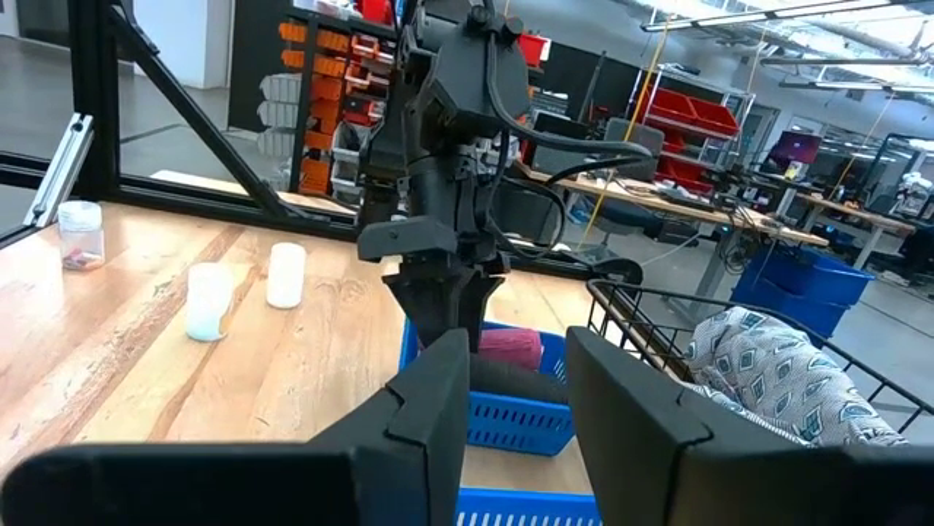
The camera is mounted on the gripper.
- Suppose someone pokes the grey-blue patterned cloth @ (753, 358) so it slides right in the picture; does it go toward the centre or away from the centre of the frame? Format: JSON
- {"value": "away from the centre"}
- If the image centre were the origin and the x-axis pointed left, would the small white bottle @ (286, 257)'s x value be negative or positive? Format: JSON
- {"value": "positive"}
